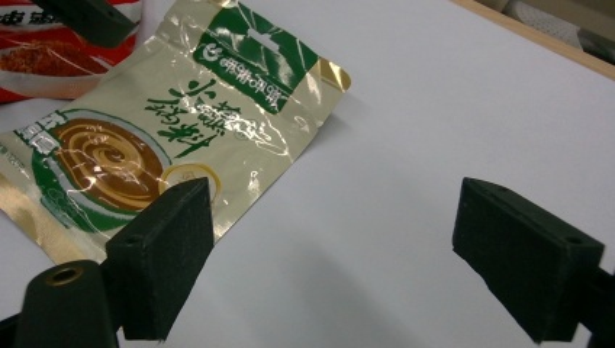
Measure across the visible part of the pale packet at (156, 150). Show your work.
Physical span ≈ 17.3 cm
Edges: (37, 241), (300, 42)
Apparent span = sqrt((300 - 37)^2 + (241 - 42)^2) = 330 px
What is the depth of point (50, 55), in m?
0.185
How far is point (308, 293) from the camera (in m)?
0.143
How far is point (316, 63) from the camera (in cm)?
19.8
